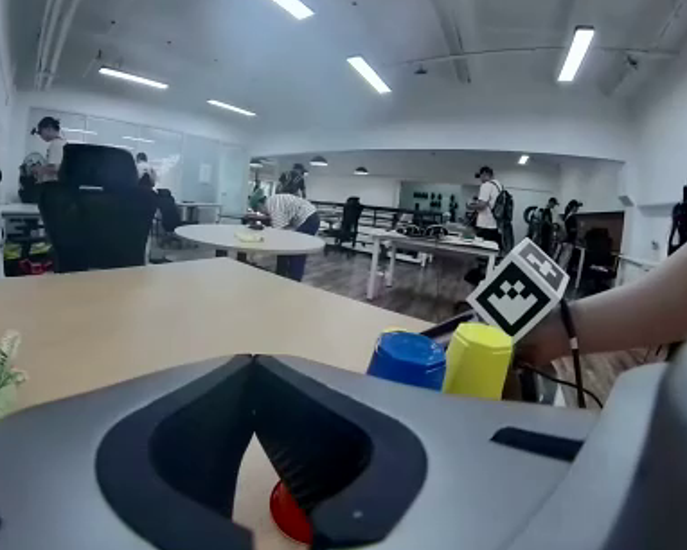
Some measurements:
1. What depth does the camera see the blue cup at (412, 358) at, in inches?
6.9 in.
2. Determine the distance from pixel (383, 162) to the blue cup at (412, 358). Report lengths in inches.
232.5 in.
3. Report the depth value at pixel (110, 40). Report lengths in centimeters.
222.7 cm.
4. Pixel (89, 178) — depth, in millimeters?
675 mm.
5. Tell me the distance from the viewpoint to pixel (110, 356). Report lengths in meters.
0.293 m.
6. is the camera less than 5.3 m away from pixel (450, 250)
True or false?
True.
